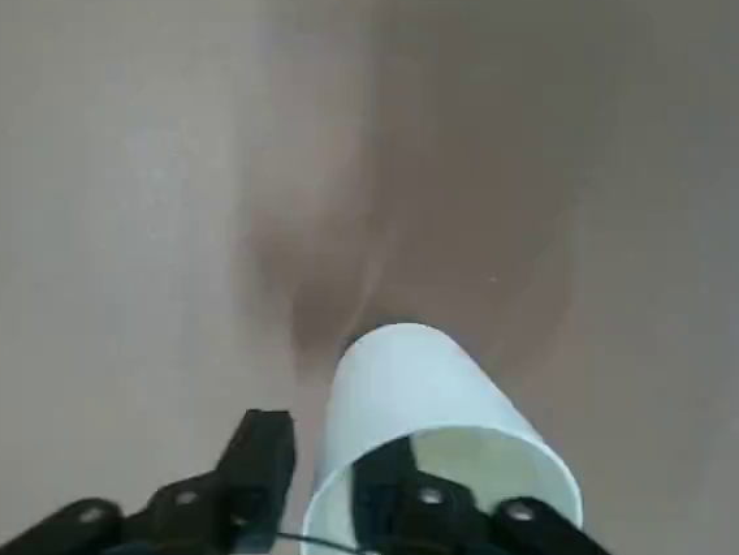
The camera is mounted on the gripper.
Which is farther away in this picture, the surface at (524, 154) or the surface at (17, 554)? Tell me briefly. Looks like the surface at (524, 154).
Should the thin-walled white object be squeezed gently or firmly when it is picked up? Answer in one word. Gently
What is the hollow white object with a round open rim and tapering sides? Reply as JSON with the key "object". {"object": "cup"}
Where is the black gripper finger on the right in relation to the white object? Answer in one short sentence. The right gripper finger is inside the opening of the white cup.
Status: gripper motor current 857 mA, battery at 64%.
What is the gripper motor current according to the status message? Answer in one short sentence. The gripper motor current is 857 mA.
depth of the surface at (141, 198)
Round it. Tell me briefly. It's 18 cm away.
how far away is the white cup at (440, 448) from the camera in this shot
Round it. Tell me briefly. Looks like 20 cm.
